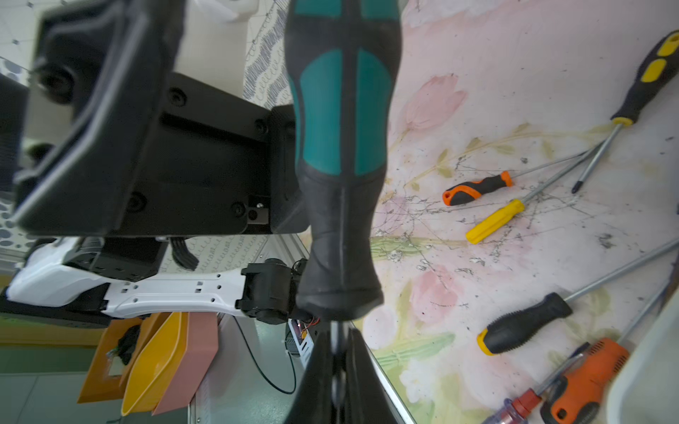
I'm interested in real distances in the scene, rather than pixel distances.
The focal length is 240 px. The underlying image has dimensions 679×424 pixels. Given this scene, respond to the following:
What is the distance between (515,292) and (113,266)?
382mm

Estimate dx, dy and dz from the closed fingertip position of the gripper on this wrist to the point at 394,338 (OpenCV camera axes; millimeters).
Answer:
(82, 122, 239)

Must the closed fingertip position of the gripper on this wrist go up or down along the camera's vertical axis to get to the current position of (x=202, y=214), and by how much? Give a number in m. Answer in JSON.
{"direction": "up", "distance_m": 0.048}

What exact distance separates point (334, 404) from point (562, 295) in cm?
27.7

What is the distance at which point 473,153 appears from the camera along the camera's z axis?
1.124 feet

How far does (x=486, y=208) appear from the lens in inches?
12.03

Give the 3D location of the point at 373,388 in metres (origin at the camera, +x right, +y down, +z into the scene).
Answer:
(0.010, 0.046, 0.064)

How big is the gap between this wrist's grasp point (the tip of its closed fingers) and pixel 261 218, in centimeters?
7.5

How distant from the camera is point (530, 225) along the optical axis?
10.50 inches

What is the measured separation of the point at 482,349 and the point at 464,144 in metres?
0.255

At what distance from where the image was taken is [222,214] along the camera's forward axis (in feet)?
0.364

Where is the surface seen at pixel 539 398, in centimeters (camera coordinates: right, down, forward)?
(18.4, 16.1, 21.4)

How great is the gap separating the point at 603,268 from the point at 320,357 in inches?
11.37

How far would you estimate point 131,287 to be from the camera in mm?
346

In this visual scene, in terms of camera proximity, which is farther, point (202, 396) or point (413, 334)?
point (202, 396)

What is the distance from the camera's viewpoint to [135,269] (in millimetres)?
198

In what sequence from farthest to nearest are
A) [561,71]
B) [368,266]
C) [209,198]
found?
1. [561,71]
2. [209,198]
3. [368,266]

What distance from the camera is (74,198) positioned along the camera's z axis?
2.48 inches

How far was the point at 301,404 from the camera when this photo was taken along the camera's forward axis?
60 millimetres

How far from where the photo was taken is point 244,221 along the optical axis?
0.118 meters

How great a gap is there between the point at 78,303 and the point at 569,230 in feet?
1.969

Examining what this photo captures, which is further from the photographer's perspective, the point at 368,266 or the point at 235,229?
the point at 235,229

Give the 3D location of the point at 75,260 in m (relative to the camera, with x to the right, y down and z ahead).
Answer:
(-0.222, 0.043, 0.203)

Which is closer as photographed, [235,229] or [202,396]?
[235,229]

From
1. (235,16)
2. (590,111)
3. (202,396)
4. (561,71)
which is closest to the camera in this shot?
(235,16)

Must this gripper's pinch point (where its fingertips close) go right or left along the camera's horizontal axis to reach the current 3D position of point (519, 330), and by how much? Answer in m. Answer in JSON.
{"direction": "right", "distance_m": 0.176}

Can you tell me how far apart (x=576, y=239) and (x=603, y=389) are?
119 millimetres
